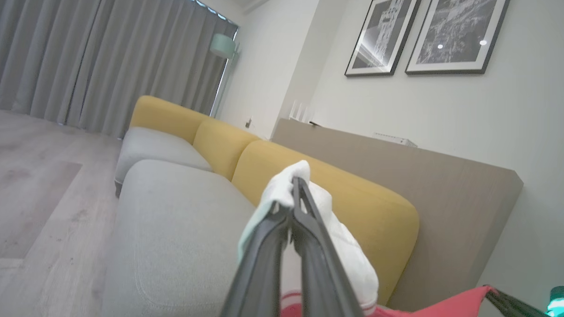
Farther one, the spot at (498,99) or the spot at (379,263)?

the spot at (498,99)

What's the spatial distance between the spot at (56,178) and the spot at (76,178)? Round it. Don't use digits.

eleven centimetres

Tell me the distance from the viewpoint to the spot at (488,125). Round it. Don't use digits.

ninety-nine centimetres

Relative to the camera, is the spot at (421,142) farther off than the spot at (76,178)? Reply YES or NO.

NO

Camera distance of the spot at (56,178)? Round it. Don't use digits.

one hundred thirty-nine centimetres

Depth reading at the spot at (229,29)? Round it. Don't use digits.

three hundred thirty-eight centimetres

